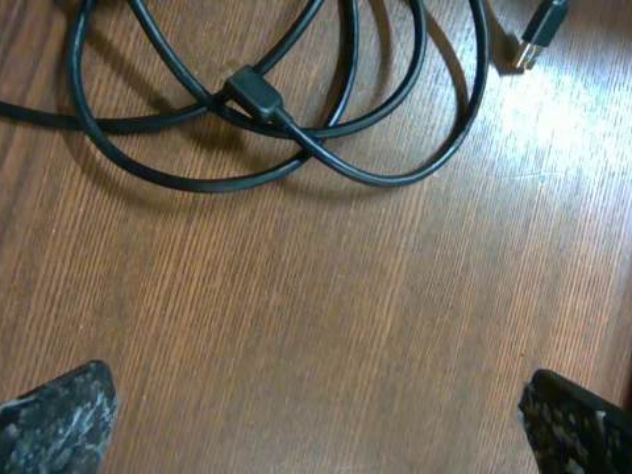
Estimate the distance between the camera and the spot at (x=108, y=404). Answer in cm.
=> 9.3 cm
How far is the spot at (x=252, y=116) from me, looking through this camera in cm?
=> 17.4 cm
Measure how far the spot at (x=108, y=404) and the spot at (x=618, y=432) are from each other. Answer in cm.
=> 9.7 cm
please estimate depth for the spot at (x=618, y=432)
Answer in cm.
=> 6.8 cm
